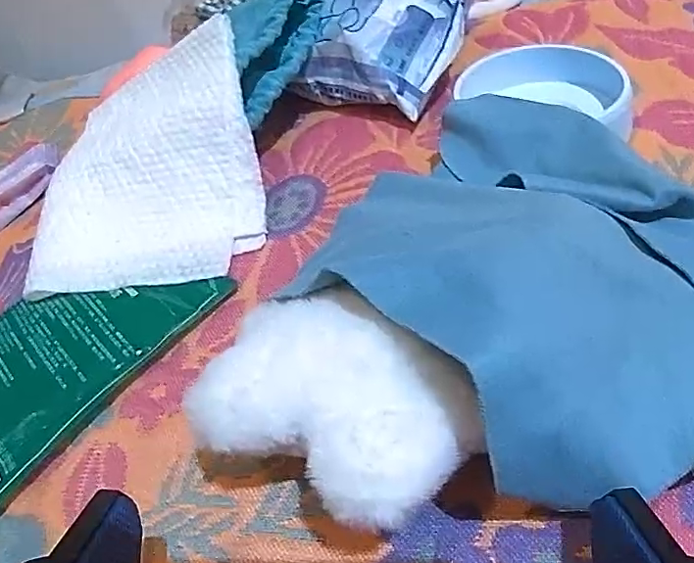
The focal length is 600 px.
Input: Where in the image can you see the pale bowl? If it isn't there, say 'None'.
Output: (x=552, y=87)
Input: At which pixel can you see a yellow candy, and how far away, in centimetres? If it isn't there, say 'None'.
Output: None
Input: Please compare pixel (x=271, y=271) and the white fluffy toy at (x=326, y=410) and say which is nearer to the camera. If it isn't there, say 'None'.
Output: The white fluffy toy at (x=326, y=410)
